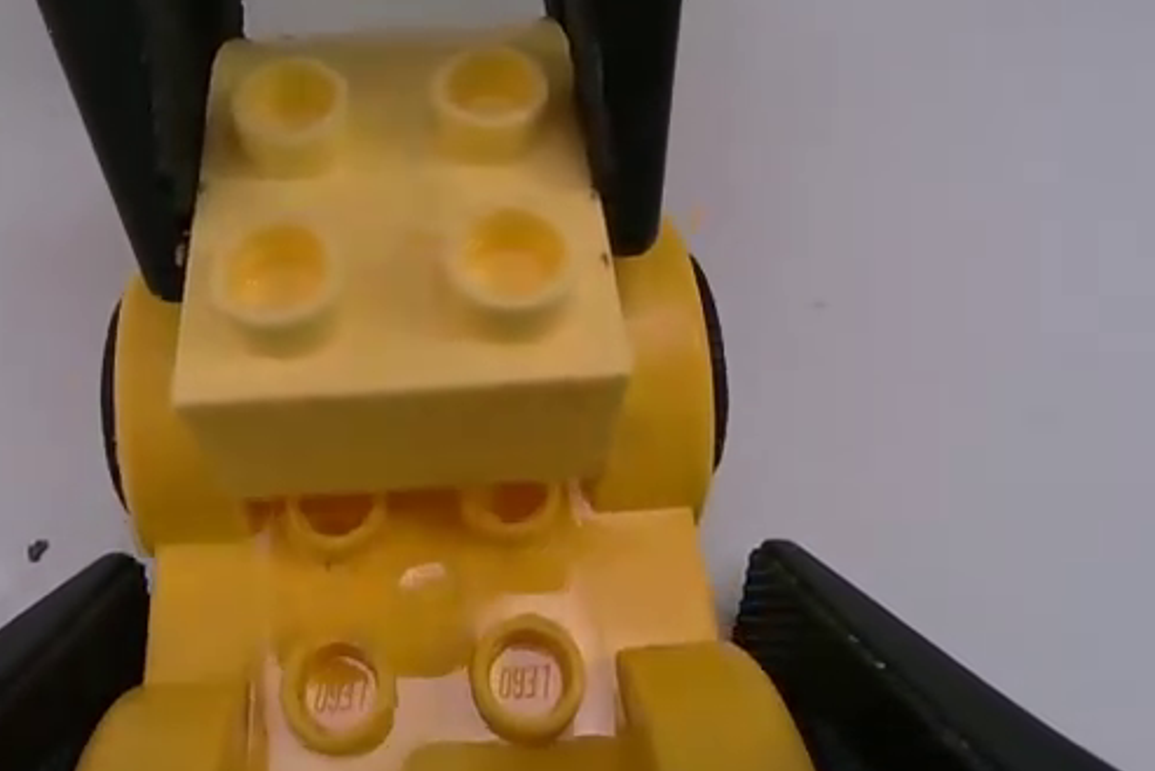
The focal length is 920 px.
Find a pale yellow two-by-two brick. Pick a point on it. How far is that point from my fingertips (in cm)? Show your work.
Where the fingertips would meet: pixel (448, 598), depth ≈ 9.5 cm
Pale yellow two-by-two brick: pixel (401, 202), depth ≈ 7.3 cm
Ahead = object depth - fingertip depth = 7.3 - 9.5 = -2.2 cm
Right of the fingertips ≈ -0.4 cm
Down from the fingertips ≈ -4.0 cm
Total distance = √(ahead² + right² + down²) = √((-2.2)² + (-0.4)² + (-4.0)²) = 4.6 cm
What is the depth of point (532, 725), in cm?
7.2
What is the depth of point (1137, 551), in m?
0.104
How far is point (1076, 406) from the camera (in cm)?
11.4
